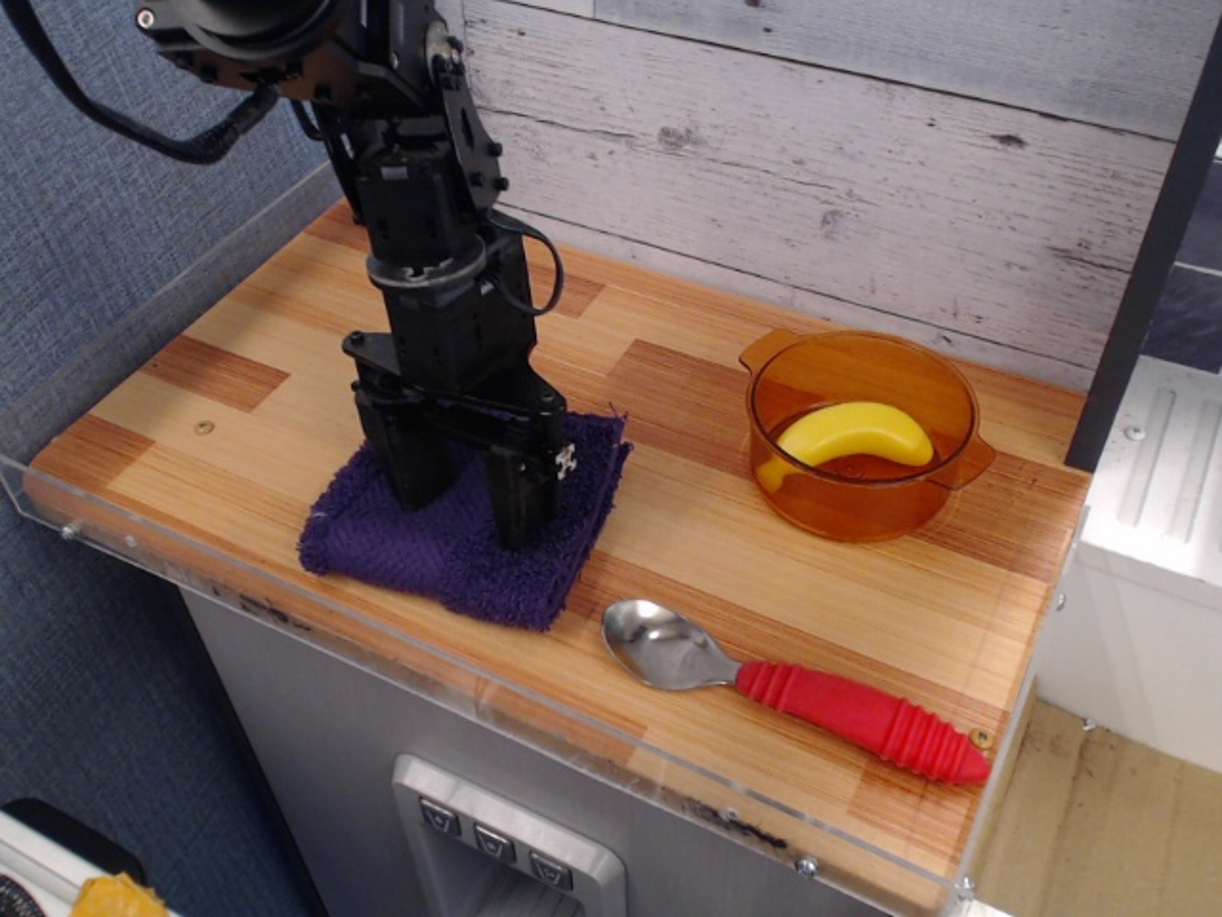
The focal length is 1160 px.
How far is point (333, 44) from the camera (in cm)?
29.1
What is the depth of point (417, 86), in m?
0.331
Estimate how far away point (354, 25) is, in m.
0.300
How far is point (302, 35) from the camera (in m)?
0.273
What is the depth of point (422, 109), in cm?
34.1
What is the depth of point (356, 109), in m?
0.340
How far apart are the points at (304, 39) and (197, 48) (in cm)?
3.5
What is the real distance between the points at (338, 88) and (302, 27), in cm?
5.1
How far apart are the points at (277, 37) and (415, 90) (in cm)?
6.1
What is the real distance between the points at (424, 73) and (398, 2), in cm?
2.3
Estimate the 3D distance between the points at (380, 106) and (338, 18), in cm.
6.3
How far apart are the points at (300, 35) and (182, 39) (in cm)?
3.8
